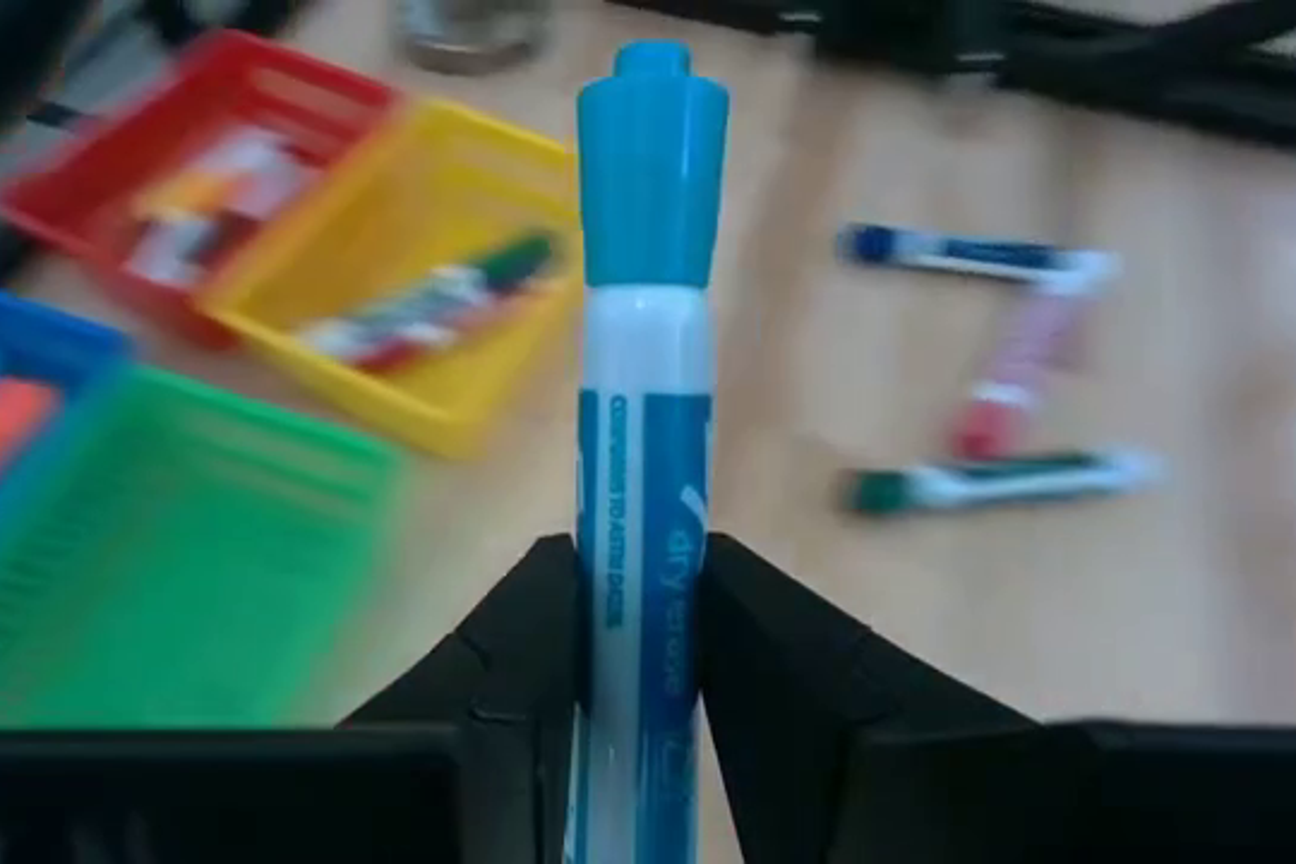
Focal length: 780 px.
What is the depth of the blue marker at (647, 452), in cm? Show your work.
True span ≈ 1.6 cm
Endpoints: (576, 451), (710, 453)
Span in pixels = √((710 - 576)² + (453 - 451)²) = 134 px
Depth = focal length × true span / span in pixels = 780 × 1.6 / 134 = 9.3 cm
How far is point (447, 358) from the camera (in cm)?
34.9
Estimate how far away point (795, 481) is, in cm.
32.1
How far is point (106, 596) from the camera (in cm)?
28.7
